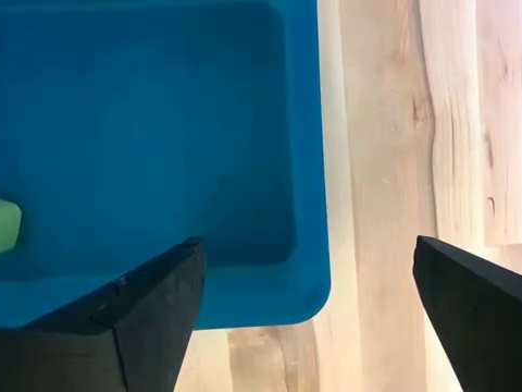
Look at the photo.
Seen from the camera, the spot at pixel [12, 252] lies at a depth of 237 mm.
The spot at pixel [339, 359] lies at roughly 235 mm from the camera.
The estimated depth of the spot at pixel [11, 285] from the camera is 238 mm.
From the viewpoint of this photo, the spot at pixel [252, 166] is 229 mm away.
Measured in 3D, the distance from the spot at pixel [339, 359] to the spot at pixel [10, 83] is 277 mm.
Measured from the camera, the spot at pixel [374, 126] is 224 mm away.
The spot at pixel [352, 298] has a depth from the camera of 232 mm.
